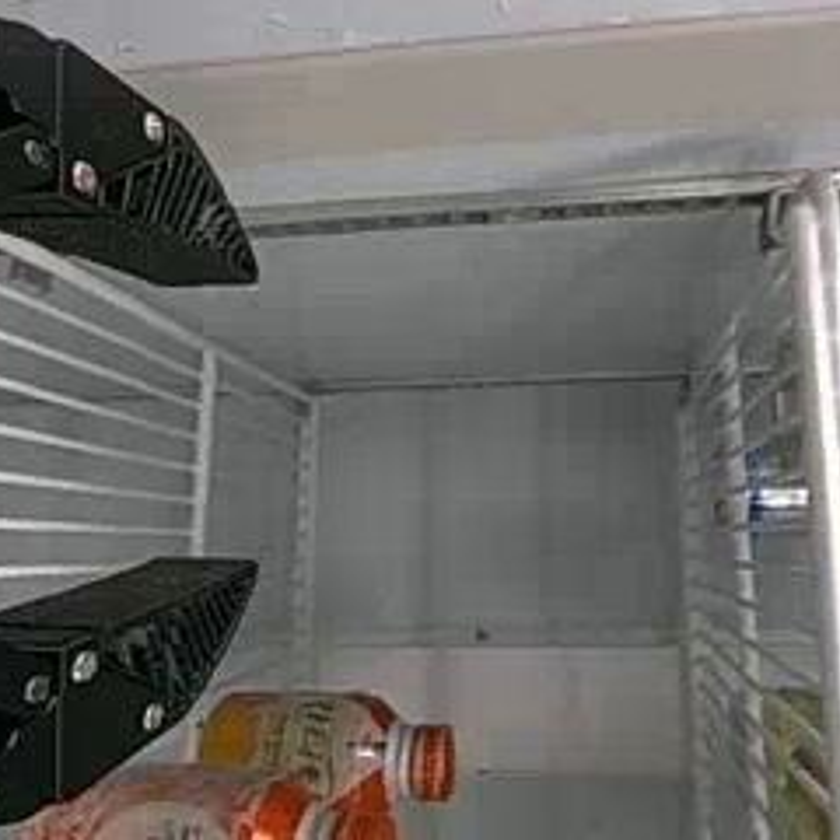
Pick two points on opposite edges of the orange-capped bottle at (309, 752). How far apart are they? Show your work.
Real size ≈ 12.9 cm
Opposite edges: (201, 752), (453, 752)
Size in pixels = 453 − 201 = 252 px
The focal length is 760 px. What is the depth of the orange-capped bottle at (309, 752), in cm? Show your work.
Depth = focal length × real size ÷ size in pixels = 760 × 12.9 ÷ 252 = 38.9 cm
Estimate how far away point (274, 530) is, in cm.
56.0
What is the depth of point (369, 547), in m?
0.574
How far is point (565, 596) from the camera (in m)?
0.553
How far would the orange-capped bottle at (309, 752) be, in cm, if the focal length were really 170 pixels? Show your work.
Depth = focal length × real size ÷ size in pixels = 170 × 12.9 ÷ 252 = 8.7 cm
